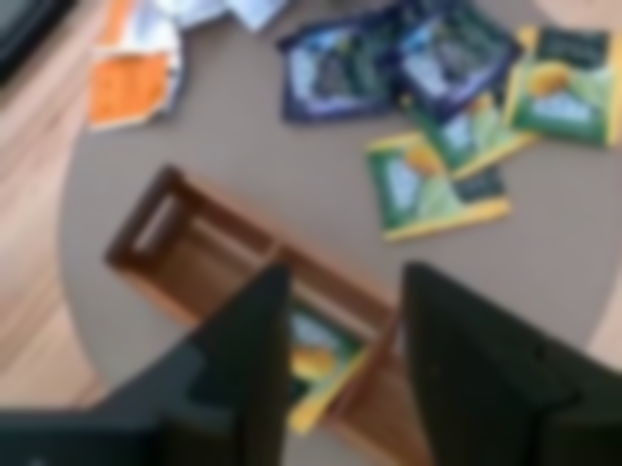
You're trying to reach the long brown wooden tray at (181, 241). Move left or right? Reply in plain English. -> I'd say left.
